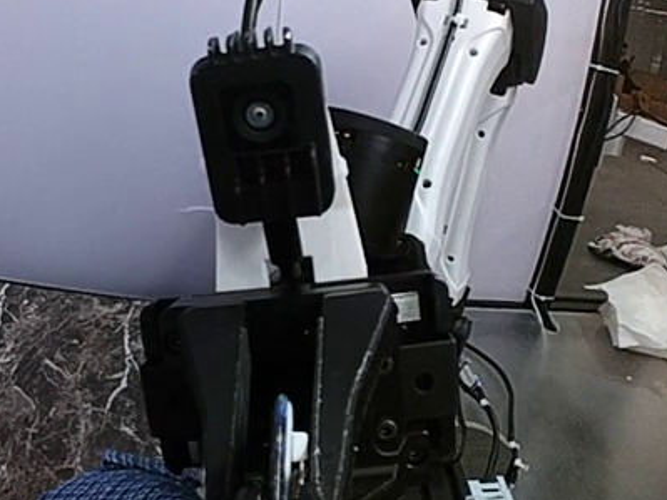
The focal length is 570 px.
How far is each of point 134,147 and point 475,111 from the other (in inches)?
18.37

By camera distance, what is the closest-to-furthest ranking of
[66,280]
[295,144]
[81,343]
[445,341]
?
1. [295,144]
2. [445,341]
3. [81,343]
4. [66,280]

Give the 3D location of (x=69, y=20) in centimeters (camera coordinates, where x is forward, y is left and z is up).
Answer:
(59.3, 31.0, 27.3)

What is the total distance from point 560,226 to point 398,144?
0.59 m

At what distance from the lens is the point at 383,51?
65.0 centimetres

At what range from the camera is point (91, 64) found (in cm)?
61.9

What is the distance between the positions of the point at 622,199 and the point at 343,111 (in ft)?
14.15

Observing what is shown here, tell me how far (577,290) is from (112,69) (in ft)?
2.39

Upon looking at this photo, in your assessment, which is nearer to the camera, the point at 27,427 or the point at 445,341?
the point at 445,341

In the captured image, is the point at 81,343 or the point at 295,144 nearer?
the point at 295,144

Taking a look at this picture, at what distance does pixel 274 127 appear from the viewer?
0.524ft

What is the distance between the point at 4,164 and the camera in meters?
0.66

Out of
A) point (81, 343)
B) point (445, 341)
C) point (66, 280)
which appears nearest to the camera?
point (445, 341)

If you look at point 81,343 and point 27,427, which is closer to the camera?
point 27,427

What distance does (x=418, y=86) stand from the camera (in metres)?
0.35

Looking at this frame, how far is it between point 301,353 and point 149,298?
647 mm

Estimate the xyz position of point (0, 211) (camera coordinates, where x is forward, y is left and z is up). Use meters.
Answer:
(0.690, 0.453, 0.048)

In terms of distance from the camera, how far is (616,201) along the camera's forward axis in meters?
3.94

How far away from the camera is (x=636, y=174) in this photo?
422.4 centimetres

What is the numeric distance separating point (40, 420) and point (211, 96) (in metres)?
0.45

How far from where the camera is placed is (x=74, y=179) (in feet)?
2.24

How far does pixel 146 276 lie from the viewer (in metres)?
0.76

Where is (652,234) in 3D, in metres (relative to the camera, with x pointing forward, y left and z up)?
(3.623, -2.253, 0.071)
